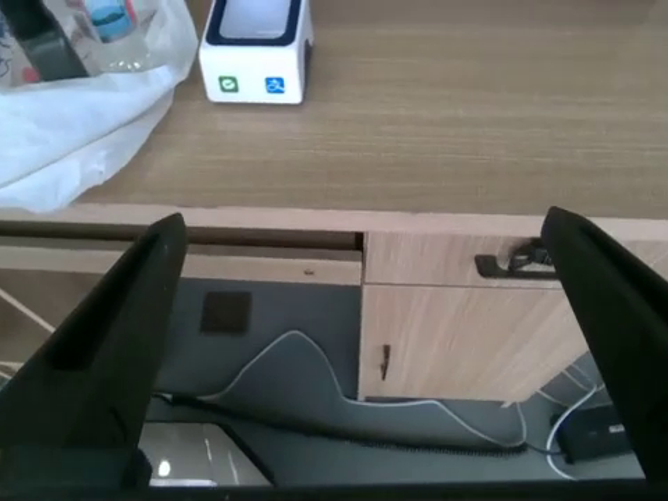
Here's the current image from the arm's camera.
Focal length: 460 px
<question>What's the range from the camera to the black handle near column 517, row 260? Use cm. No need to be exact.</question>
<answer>45 cm</answer>
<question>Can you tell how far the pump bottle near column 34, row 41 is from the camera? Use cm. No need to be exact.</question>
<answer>36 cm</answer>
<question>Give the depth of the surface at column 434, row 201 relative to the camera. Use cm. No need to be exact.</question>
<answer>39 cm</answer>
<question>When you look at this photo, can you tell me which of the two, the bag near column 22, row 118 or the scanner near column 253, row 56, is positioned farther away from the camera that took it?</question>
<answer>the scanner</answer>
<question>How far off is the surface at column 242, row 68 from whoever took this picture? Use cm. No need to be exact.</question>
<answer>42 cm</answer>
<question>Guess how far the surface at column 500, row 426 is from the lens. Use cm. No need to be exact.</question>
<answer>98 cm</answer>
